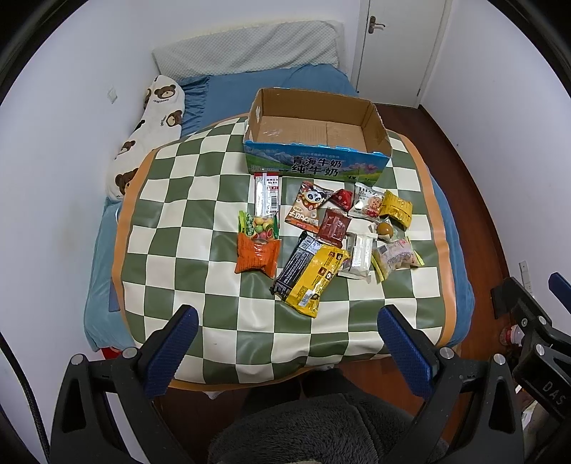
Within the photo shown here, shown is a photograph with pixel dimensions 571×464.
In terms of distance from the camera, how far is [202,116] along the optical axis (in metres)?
1.20

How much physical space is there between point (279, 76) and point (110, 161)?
1305 mm

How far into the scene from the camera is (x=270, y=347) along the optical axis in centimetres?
33.5

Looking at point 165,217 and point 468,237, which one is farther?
point 468,237

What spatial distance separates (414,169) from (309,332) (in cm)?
45.8

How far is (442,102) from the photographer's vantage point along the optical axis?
1439 mm

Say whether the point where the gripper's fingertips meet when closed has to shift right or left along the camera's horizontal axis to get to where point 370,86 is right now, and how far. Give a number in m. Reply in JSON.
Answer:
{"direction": "right", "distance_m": 0.813}

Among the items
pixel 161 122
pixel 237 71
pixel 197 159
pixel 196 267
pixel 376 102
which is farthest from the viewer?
pixel 376 102

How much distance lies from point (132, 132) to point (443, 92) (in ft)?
8.89

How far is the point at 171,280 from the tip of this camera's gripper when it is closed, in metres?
0.34

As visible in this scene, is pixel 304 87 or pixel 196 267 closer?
pixel 196 267

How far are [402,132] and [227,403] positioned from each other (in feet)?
8.13

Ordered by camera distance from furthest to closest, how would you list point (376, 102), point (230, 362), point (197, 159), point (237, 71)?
point (376, 102), point (237, 71), point (197, 159), point (230, 362)

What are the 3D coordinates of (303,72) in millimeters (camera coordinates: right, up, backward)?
(128, 1289, -1308)

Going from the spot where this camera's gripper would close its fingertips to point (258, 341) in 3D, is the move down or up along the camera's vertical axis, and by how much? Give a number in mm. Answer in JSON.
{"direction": "down", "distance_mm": 134}

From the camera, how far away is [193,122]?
1182mm

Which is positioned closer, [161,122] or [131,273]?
[131,273]

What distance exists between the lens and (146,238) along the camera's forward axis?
41.7 cm

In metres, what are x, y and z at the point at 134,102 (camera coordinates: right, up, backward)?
(-1.087, 0.980, -1.035)

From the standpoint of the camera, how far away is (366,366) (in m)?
1.01

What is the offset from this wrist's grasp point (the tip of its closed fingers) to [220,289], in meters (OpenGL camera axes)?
(-0.120, -0.053, -0.244)

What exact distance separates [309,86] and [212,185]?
1.25m

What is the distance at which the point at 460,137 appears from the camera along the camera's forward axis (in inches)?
54.13

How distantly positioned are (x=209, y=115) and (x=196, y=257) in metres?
1.20

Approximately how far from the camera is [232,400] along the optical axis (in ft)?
2.98

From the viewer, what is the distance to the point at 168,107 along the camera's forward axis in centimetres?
114.8

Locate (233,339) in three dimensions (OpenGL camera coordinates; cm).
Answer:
(-9.2, -16.9, -34.0)
